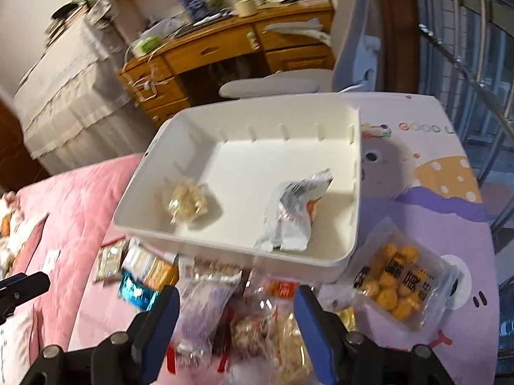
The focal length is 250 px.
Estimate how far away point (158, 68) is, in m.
1.051
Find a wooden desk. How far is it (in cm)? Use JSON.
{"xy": [219, 46], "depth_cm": 91.0}
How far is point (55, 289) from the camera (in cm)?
64.7
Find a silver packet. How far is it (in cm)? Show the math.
Location: (292, 210)
Edge pixels: (270, 200), (311, 215)
Apparent span = √((311 − 270)² + (215 − 200)²) = 44 px
Actual span ≈ 4.8 cm
Depth = focal length × actual span / apparent span = 250 × 4.8 / 44 = 27.3 cm
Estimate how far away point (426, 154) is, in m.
0.287
